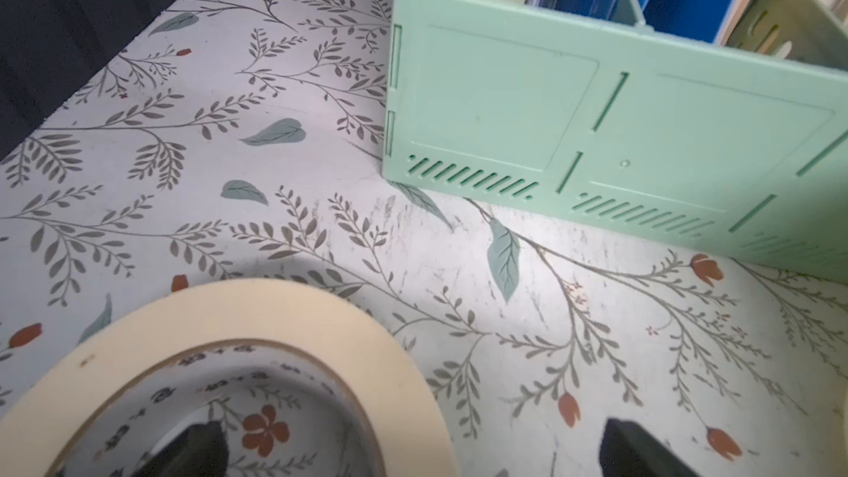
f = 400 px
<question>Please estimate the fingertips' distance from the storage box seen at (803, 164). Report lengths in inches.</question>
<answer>The gap is 6.7 in.</answer>
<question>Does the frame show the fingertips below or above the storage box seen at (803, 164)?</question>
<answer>The fingertips appear below the storage box seen at (803, 164) in the frame.</answer>
